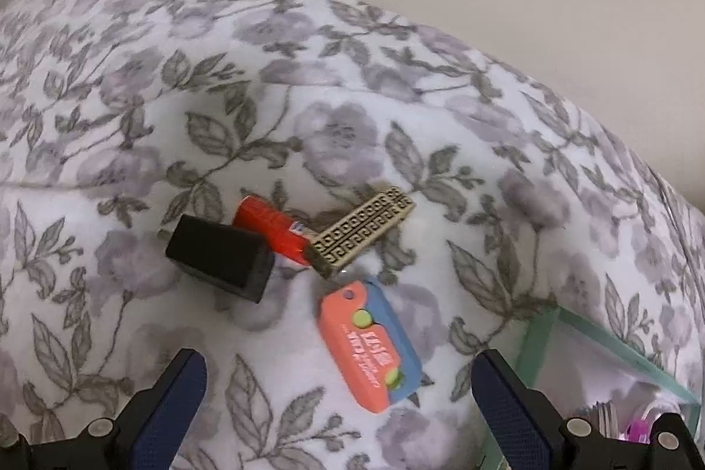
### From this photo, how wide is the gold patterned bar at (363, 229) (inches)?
0.9

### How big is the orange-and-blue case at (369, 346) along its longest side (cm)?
6.9

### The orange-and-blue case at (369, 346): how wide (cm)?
4.1

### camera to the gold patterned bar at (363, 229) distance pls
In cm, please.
20.1

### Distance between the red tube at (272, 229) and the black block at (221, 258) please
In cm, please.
3.6

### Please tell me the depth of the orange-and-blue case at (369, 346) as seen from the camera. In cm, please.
18.6

